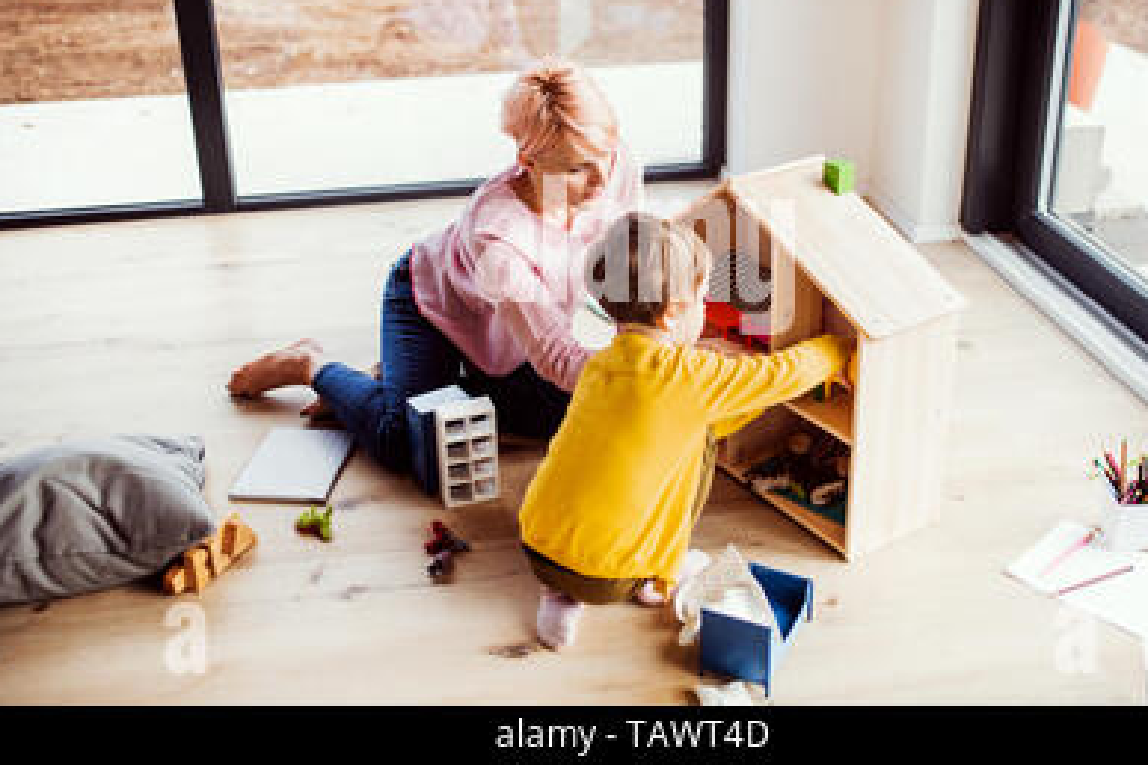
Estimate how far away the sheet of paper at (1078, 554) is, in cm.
211.5
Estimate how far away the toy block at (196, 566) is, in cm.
208.8
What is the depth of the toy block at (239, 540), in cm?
216.4
